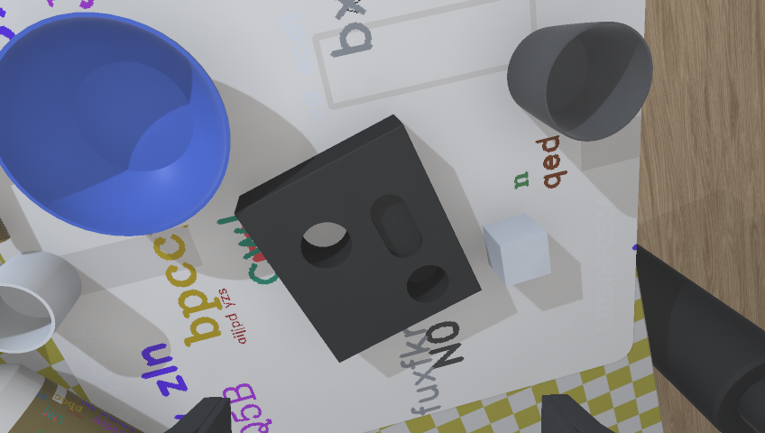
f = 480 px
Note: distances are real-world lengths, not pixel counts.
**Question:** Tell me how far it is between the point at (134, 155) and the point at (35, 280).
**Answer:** About 0.081 m

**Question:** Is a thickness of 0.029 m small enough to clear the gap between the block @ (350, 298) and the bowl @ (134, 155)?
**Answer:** No

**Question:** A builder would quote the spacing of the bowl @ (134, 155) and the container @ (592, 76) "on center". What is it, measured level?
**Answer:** About 0.227 m

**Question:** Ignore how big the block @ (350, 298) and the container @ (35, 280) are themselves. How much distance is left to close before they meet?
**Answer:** About 0.103 m

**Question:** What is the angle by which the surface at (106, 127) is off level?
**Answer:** About 0°

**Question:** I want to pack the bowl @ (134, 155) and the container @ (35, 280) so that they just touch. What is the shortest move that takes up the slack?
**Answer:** About 0.044 m

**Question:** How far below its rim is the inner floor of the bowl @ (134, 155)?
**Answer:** About 0.034 m

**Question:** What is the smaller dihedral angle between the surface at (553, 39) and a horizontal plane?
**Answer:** About 87°

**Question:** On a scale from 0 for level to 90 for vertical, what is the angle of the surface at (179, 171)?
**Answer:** About 43°

